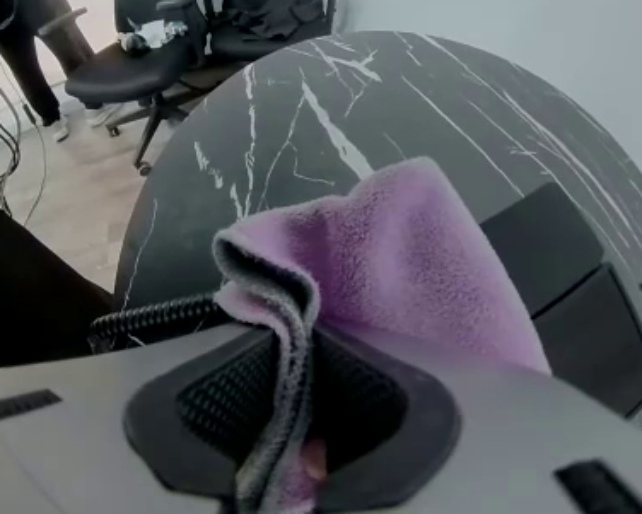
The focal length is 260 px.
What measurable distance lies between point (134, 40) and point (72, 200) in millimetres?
831

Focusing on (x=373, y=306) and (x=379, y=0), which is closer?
(x=373, y=306)

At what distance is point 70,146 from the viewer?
1.028 meters

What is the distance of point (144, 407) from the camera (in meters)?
0.050

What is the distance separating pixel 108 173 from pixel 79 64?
1.810ft

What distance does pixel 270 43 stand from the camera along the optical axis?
0.763m

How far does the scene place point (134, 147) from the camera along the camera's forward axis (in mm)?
1060

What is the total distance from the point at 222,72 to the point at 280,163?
3.592ft

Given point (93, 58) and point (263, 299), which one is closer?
point (263, 299)

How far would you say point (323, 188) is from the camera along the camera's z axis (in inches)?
8.23

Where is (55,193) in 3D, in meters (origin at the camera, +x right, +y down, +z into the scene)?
(-1.381, -0.245, 0.927)

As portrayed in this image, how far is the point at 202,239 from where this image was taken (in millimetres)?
180

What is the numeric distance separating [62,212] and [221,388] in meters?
1.486

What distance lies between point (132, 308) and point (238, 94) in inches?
9.50

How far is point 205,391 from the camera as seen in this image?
0.223 feet

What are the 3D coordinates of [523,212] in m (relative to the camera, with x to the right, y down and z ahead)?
(0.094, -0.016, 0.104)

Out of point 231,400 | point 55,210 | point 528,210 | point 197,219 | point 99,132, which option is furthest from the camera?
point 99,132

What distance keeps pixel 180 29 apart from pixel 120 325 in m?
1.253

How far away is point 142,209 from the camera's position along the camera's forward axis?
18.2cm

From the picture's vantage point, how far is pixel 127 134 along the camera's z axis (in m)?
1.085

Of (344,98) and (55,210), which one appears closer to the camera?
(344,98)

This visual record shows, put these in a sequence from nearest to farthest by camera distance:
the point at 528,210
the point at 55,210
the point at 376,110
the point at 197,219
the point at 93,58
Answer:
1. the point at 528,210
2. the point at 197,219
3. the point at 376,110
4. the point at 93,58
5. the point at 55,210

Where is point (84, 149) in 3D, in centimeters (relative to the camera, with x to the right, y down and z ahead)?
(-134.7, -53.8, 103.1)
